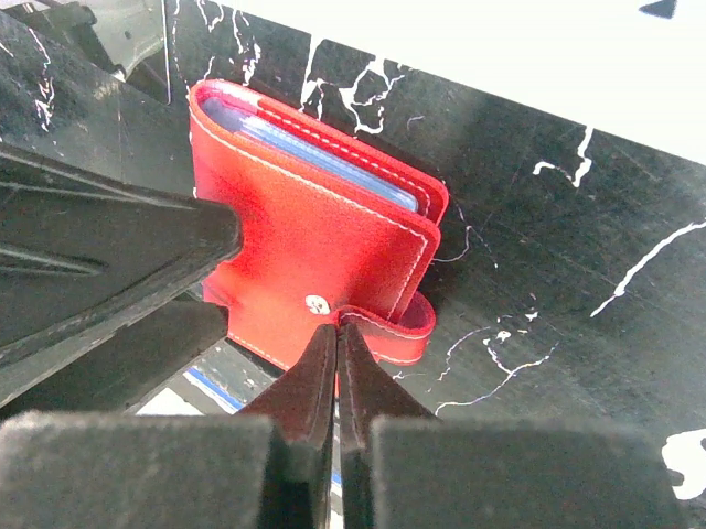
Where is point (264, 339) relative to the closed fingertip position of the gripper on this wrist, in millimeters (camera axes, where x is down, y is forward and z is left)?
(8, 34, 29)

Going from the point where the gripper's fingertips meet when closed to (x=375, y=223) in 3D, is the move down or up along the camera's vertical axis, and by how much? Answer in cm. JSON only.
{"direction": "up", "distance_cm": 3.1}

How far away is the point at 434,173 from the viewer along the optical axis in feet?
0.396

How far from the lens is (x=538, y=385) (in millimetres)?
152

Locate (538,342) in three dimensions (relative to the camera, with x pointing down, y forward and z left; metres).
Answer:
(0.023, 0.140, -0.054)

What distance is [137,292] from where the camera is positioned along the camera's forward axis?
10.5cm

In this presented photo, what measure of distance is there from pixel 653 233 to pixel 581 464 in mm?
90

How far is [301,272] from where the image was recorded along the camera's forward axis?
144 millimetres

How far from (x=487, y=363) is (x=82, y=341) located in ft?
0.387

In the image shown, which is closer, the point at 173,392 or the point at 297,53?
the point at 297,53

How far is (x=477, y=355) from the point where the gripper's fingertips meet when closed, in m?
0.047

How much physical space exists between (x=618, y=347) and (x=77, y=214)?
0.459 feet

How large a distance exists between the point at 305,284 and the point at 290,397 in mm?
66

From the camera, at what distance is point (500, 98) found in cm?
10.1

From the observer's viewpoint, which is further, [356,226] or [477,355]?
[477,355]

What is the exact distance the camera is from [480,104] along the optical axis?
0.341ft

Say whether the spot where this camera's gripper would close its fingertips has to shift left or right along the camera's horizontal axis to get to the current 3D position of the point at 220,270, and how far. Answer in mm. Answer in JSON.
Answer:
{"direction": "left", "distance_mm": 41}

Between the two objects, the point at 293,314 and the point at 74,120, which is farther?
the point at 74,120

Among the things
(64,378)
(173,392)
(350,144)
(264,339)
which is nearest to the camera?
(350,144)

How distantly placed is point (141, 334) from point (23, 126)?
0.400ft

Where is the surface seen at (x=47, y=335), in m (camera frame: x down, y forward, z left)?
(0.014, 0.092, 0.060)

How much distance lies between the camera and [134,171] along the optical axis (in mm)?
187

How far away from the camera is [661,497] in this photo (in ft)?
0.098

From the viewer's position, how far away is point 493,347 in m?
0.151

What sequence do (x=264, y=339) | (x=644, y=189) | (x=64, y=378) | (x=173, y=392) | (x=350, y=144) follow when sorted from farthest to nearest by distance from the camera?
(x=173, y=392), (x=264, y=339), (x=64, y=378), (x=350, y=144), (x=644, y=189)

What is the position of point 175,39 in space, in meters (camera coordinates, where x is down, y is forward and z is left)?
(-0.064, 0.134, 0.050)

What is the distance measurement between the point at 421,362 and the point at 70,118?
0.166 m
